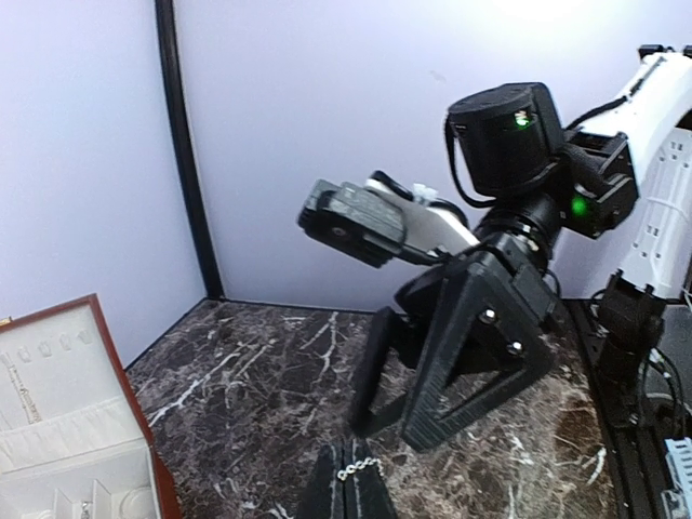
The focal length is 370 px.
Of point 254,140 and point 498,228, which sits deeper in the scene? Answer: Point 254,140
Tell me how far into the scene point 279,118 sits, measured from the camera. A rough figure will do. Answer: 63 cm
What is the depth value of point 568,157? A rough figure will do. Answer: 21 cm
